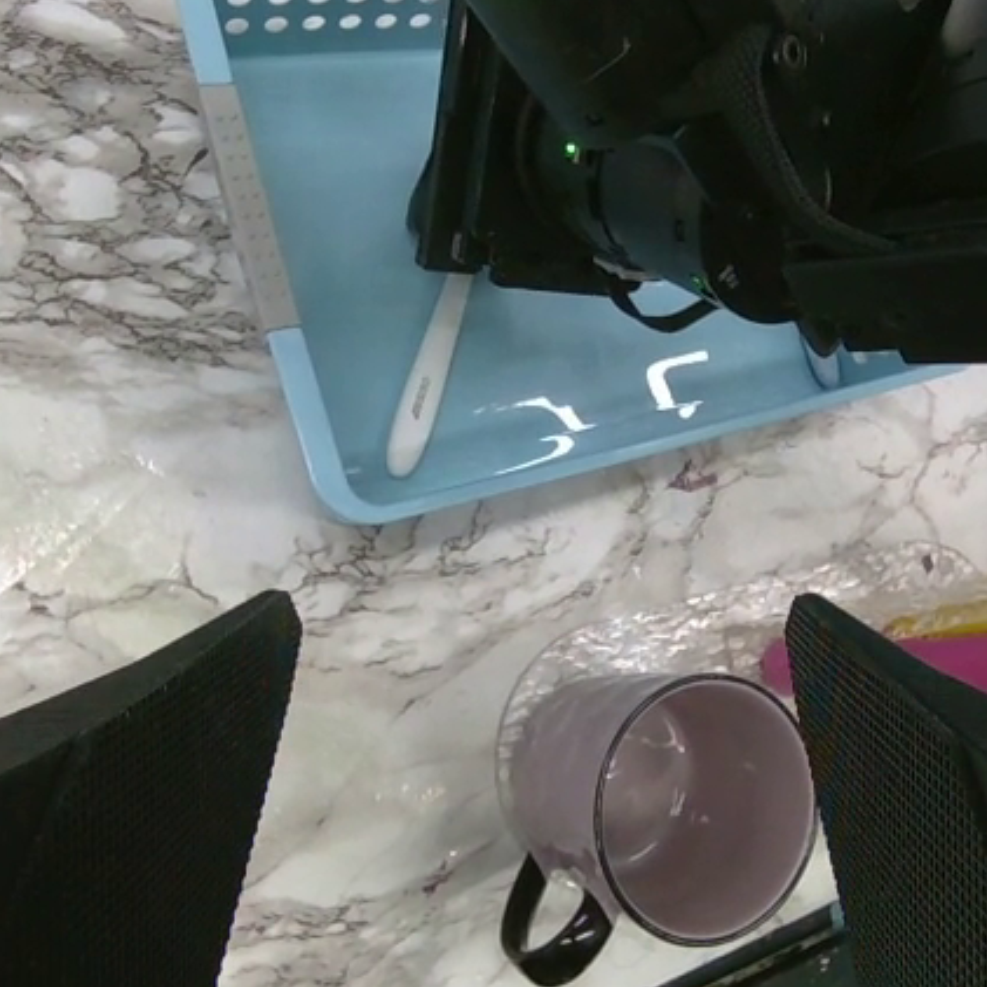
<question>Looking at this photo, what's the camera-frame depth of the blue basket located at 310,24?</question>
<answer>362 mm</answer>
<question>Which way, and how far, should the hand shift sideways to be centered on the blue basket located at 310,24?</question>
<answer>Left by 101 mm</answer>
